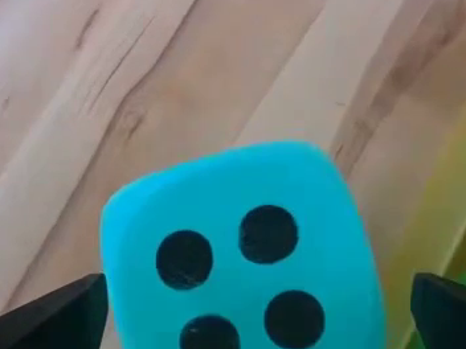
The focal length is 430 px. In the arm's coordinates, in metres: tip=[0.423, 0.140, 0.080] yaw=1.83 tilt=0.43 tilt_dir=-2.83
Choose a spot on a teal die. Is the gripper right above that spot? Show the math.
Teal die: pixel (240, 283)
Spot straight below the gripper: (260, 284)
Error right in the picture ~ -0.006 m
Error up in the picture ~ 0.001 m
Picture right, in the arm's axes = (cos(yaw), sin(yaw)) = (cos(1.83), sin(1.83)) = (-0.256, 0.967)
Picture up, in the arm's axes = (-sin(yaw), cos(yaw)) = (-0.967, -0.256)
Move = error right * picture right + error up * picture up = -0.006 * (-0.256, 0.967) + 0.001 * (-0.967, -0.256) = (0.001, -0.006) m
Target = tip + move = (0.423, 0.140) + (0.001, -0.006) = (0.424, 0.134) m
Length of the move = sqrt(0.001**2 + (-0.006)**2) = 0.006 m
Lined up (within 0.02 m)? 0.006 < 0.02, so yes
